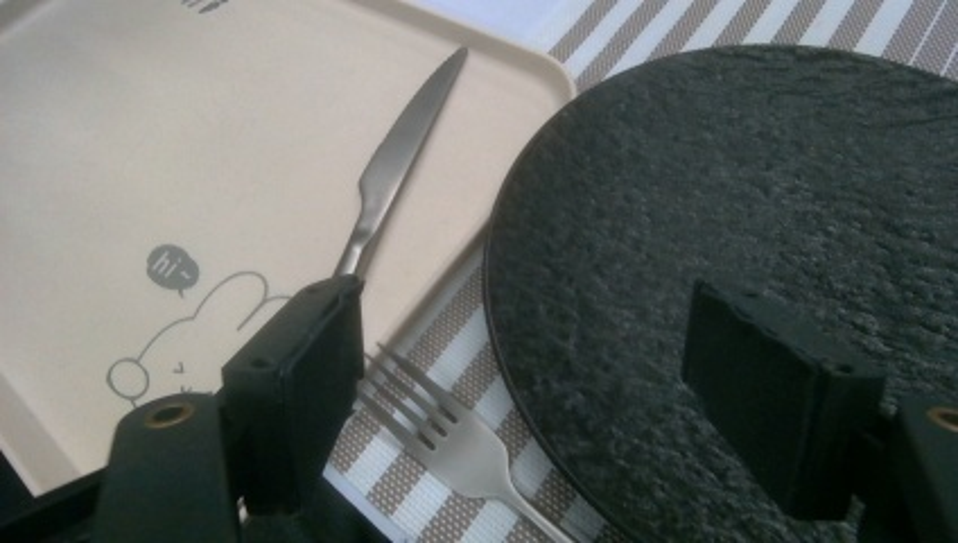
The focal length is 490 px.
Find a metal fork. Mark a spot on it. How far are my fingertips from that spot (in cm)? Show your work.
Where the fingertips would meet: at (517, 300), depth ~ 11.2 cm
Metal fork: at (453, 444), depth ~ 17.1 cm
Ahead = object depth - fingertip depth = 17.1 - 11.2 = 5.9 cm
Right of the fingertips ~ -1.8 cm
Down from the fingertips ~ 5.4 cm
Straight-line distance = sqrt(ahead**2 + right**2 + down**2) = sqrt(5.9**2 + (-1.8)**2 + 5.4**2) = 8.2 cm
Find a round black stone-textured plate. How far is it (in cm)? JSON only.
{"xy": [749, 164], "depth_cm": 19.2}
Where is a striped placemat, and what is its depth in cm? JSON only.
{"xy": [604, 37], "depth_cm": 25.7}
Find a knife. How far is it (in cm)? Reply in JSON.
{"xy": [394, 157], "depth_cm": 22.9}
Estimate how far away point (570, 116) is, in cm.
20.4
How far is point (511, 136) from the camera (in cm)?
23.0
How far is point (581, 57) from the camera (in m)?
0.252
